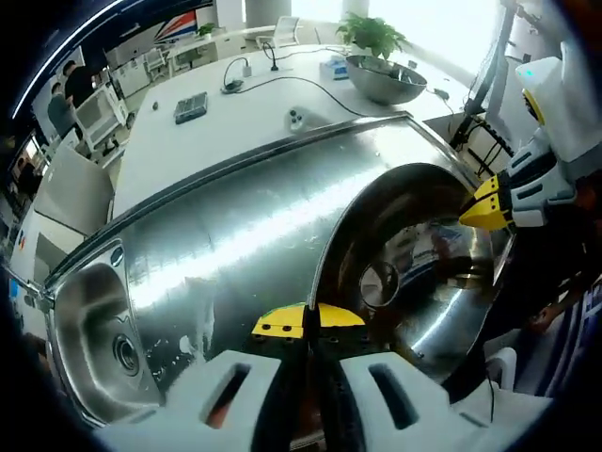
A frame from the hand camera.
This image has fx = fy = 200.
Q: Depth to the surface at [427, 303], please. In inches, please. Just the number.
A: 5.5
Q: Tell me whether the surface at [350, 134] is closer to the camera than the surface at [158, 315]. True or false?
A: false
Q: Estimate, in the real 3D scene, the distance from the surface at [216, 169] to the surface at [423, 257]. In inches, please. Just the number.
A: 12.3
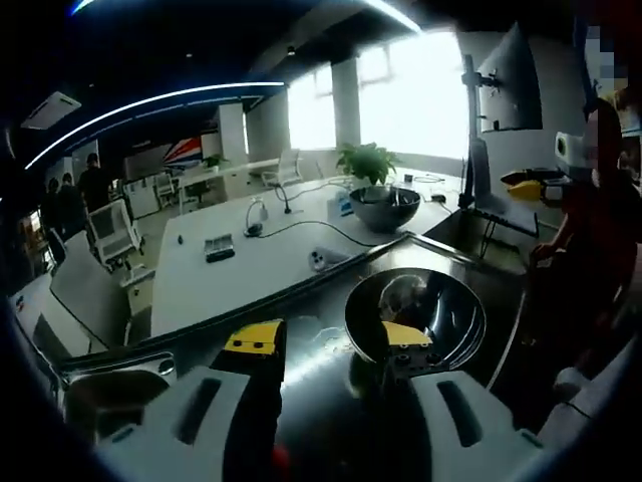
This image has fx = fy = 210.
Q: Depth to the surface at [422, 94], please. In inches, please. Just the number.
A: 86.4
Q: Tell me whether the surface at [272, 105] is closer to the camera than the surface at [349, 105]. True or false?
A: false
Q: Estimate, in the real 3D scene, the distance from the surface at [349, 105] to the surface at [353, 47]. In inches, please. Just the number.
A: 45.1
